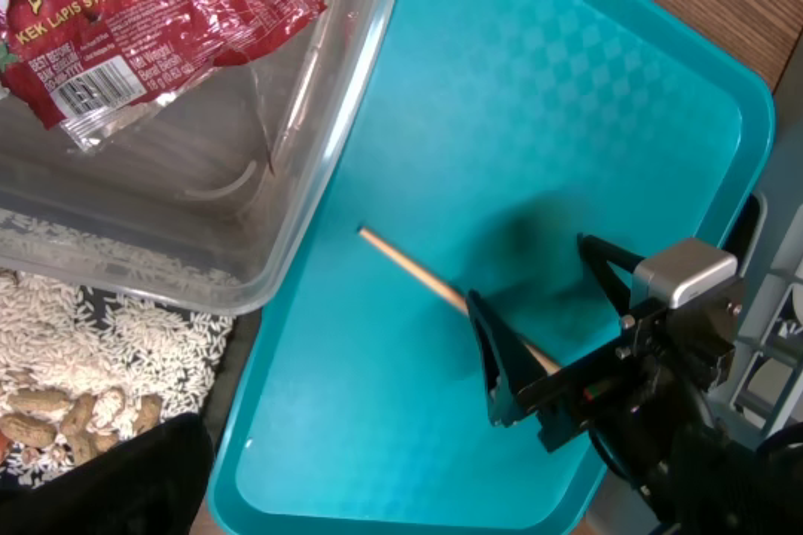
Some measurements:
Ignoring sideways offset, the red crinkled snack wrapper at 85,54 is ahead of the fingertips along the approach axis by 14.4 cm.
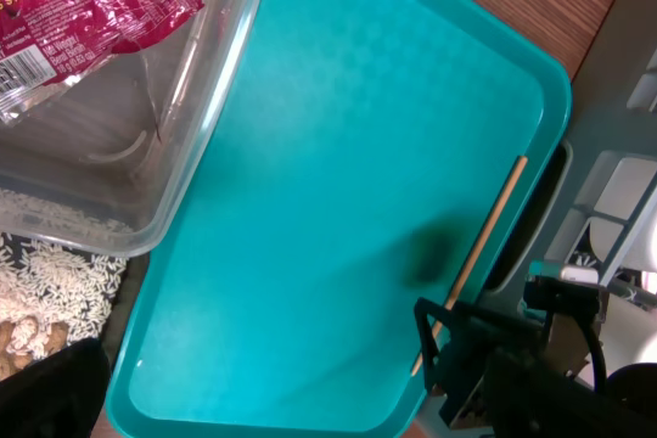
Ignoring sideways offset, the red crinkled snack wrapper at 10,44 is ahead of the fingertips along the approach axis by 14.5 cm.
